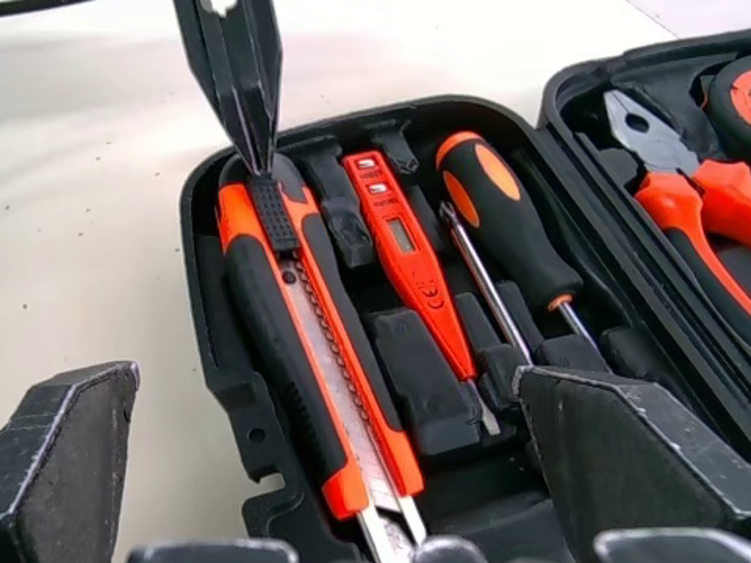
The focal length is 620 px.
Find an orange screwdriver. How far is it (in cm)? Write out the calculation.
Location: (407, 257)
Edge pixels: (406, 302), (445, 283)
Span in pixels = √((445 − 406)² + (302 − 283)²) = 43 px
True span ≈ 1.5 cm
Depth = focal length × true span / span in pixels = 620 × 1.5 / 43 = 21.6 cm
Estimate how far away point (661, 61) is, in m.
0.26
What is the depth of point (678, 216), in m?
0.22
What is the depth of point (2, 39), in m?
0.34
